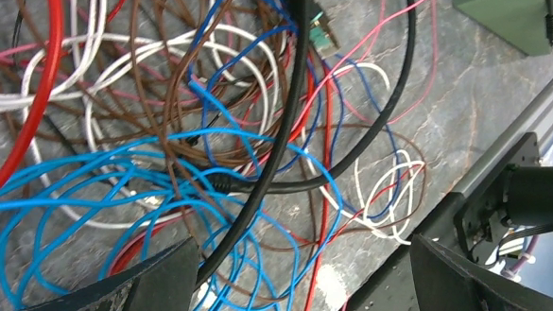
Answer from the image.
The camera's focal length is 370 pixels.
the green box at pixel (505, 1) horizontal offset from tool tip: 16.9 centimetres to the right
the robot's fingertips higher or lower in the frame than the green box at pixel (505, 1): lower
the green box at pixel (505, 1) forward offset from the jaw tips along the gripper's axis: 24.6 centimetres
